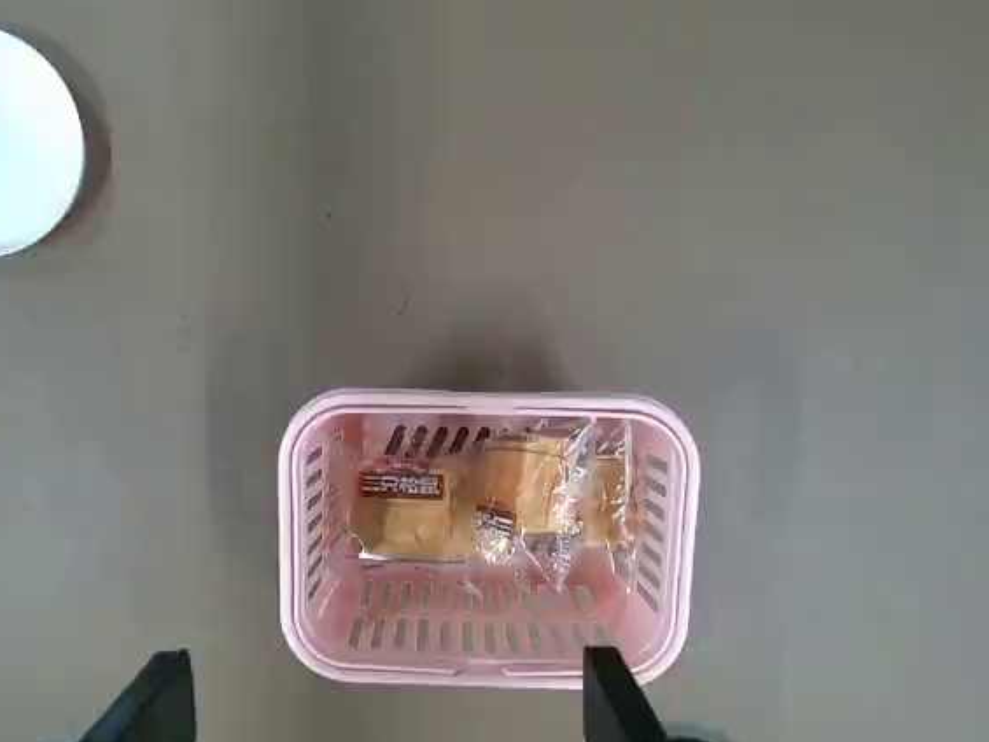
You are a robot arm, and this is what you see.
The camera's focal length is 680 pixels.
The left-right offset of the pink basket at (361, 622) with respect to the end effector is 5 cm to the left.
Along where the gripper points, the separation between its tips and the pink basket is 35 cm.
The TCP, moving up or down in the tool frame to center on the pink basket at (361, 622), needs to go 15 cm down.
